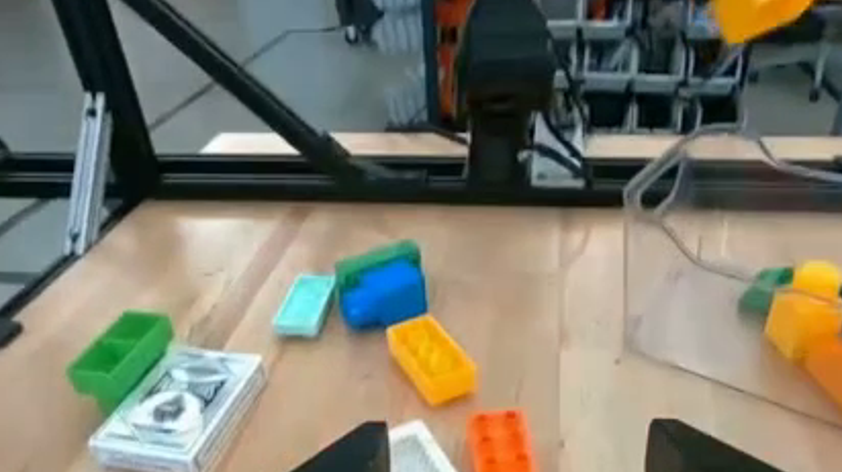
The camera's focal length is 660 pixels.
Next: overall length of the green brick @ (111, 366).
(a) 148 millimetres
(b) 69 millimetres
b
